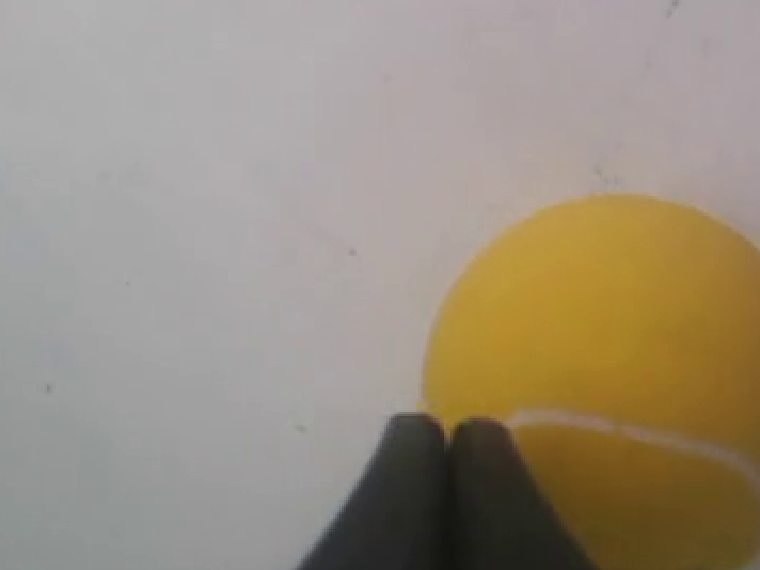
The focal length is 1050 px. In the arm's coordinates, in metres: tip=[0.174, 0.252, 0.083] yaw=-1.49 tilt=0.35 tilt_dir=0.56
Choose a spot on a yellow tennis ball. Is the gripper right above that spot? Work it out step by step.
Yellow tennis ball: at (626, 387)
Where the gripper would land: (501, 380)
Gap right in the image ≈ 0.020 m
Gap up in the image ≈ 0.011 m
Image right, in the arm's axes = (cos(yaw), sin(yaw)) = (cos(-1.49), sin(-1.49)) = (0.081, -0.997)
Image up, in the arm's axes = (-sin(yaw), cos(yaw)) = (0.997, 0.081)
Move = gap right × image right + gap up × image up = 0.020 × (0.081, -0.997) + 0.011 × (0.997, 0.081) = (0.013, -0.019) m
Goal = tip + move = (0.174, 0.252) + (0.013, -0.019) = (0.187, 0.233) m
Distance to move = √(0.013² + (-0.019)²) = 0.023 m
Lined up (within 0.02 m)? 0.023 ≥ 0.02, so no
